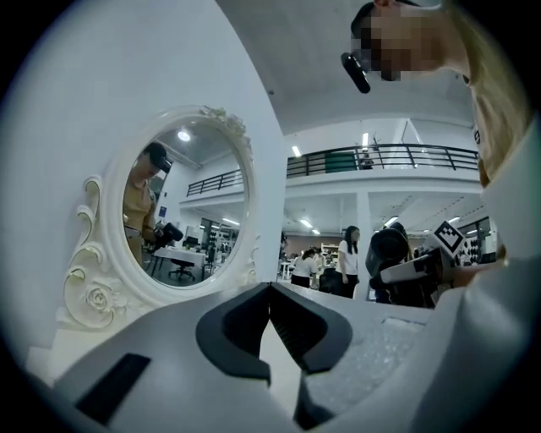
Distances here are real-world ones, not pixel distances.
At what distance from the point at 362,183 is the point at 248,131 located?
2.560m

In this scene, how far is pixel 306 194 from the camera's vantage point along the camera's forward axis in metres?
2.809

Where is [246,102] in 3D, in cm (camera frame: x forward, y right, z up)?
(53.3, -12.2, 60.1)

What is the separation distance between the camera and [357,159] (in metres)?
2.464

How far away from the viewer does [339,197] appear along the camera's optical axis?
2597 millimetres

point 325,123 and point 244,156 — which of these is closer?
point 244,156

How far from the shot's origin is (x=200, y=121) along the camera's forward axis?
12.96 inches

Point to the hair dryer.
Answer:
(391, 254)

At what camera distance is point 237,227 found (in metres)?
0.556

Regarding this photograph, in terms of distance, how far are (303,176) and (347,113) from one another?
254.6cm

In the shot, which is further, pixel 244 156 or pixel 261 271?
pixel 261 271

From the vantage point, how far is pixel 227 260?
48.5cm

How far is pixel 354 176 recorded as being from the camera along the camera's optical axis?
225.6 centimetres

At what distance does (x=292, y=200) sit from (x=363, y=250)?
6.407 ft

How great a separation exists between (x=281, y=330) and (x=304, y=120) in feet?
15.308

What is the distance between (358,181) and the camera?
2232 mm

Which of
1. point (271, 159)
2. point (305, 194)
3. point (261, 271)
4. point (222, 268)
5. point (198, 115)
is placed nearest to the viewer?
point (198, 115)

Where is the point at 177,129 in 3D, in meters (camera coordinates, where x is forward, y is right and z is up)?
(0.279, -0.264, 0.252)
